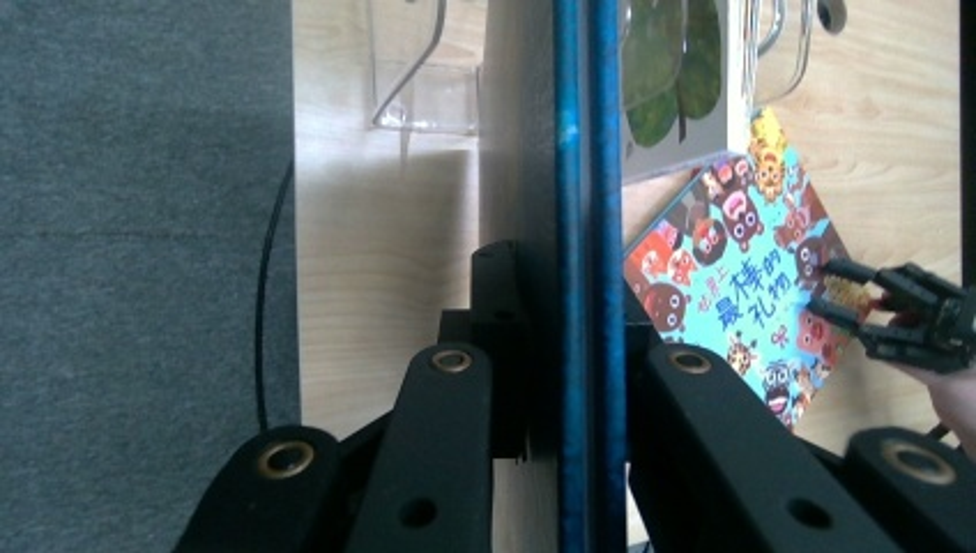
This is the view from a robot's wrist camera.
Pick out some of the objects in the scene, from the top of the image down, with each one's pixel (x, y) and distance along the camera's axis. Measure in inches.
colorful children's book: [687, 67], 12.4 in
colorful children's book: [730, 268], 17.7 in

